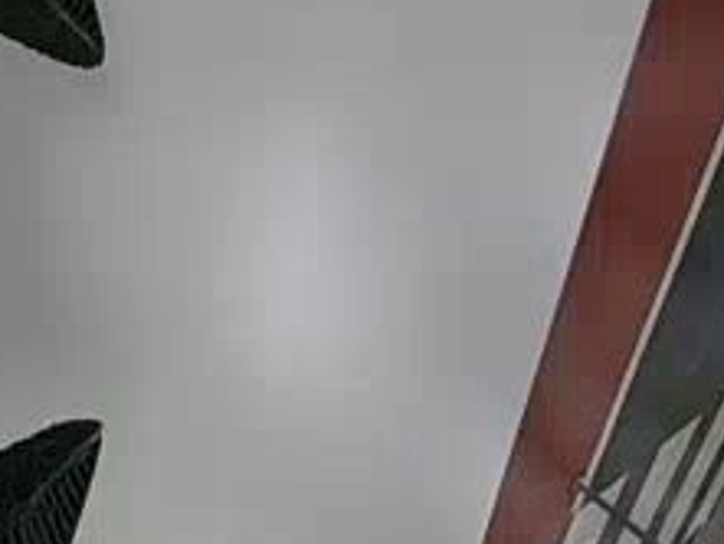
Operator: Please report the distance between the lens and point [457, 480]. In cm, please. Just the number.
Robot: 58.5
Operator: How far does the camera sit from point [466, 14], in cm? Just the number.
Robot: 33.8
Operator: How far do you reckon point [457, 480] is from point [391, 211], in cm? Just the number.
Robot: 30.0
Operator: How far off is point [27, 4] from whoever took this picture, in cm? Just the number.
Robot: 19.3
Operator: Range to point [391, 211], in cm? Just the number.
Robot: 37.2
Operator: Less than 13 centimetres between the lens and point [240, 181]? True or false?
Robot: false
